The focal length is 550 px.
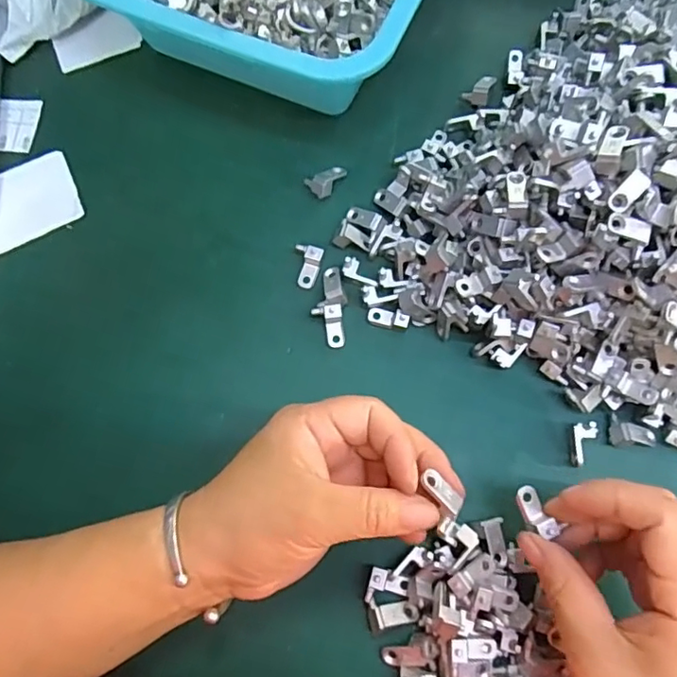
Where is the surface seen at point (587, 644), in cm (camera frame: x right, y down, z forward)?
(9.7, 11.9, 21.6)

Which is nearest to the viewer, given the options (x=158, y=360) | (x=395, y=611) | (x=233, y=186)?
(x=395, y=611)

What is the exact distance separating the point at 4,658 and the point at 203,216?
0.237 meters

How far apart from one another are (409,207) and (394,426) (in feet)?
0.467

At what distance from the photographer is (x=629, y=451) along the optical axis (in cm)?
29.7

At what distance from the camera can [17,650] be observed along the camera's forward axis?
8.70 inches

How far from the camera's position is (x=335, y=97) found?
1.067 ft

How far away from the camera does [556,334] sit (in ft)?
0.948

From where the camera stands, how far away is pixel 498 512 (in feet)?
0.949

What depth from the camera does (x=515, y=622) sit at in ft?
0.861

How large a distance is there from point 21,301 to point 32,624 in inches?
7.11

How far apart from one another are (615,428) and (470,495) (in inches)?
3.34

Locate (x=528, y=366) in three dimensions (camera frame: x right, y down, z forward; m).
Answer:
(0.105, 0.015, 0.307)

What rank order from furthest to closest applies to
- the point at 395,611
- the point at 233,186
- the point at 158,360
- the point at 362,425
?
1. the point at 233,186
2. the point at 158,360
3. the point at 395,611
4. the point at 362,425

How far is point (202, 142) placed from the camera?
350mm

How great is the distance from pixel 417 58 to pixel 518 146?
0.364 ft

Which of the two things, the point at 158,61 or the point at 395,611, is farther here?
the point at 158,61

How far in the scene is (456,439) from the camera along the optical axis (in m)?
0.304

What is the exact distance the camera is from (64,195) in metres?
0.336

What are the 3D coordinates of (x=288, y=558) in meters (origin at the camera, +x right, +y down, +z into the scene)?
(-0.020, 0.090, 0.226)

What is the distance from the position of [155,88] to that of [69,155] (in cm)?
7.1

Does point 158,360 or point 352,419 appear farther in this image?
point 158,360

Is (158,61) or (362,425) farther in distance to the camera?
(158,61)
